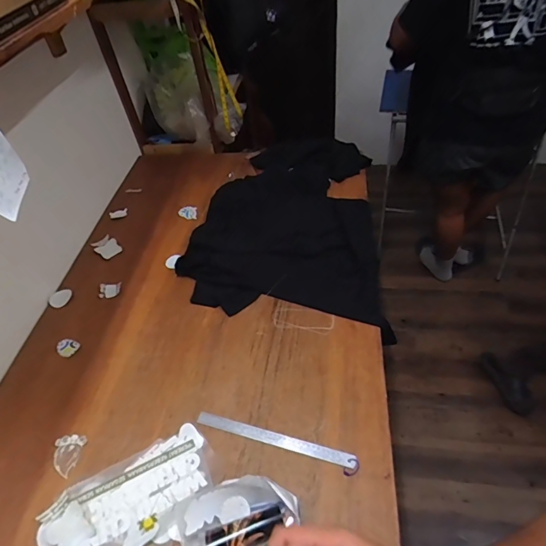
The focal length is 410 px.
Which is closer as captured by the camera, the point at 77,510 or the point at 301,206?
the point at 77,510

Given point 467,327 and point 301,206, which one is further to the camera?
point 467,327

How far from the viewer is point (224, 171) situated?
1497mm

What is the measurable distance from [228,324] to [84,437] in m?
0.404

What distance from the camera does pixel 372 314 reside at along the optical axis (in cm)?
102.6

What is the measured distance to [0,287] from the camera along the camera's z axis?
40.61 inches

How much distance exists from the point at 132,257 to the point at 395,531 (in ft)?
3.210

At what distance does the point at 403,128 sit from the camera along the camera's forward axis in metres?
1.787

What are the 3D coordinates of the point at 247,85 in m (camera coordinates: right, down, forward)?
(-0.136, -0.993, 2.144)

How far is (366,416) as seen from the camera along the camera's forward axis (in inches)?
33.44

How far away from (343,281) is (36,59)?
105.9 centimetres

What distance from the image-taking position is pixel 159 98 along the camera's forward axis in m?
1.595

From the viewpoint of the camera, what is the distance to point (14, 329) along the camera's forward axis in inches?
41.39

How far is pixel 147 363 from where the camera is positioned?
37.97 inches

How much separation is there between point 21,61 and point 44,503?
109.9 cm

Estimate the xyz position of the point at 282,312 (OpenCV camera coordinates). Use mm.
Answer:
(25, 102, 1057)

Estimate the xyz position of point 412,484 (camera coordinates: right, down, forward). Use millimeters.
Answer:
(507, 769, 1478)

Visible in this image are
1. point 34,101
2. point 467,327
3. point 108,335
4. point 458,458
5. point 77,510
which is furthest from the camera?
point 467,327

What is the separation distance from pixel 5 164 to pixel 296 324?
690 millimetres

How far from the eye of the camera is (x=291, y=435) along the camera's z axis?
83.7 cm

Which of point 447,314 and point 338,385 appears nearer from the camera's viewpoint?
point 338,385

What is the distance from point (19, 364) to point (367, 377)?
860mm

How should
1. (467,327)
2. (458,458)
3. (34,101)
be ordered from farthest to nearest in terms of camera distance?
(467,327)
(458,458)
(34,101)
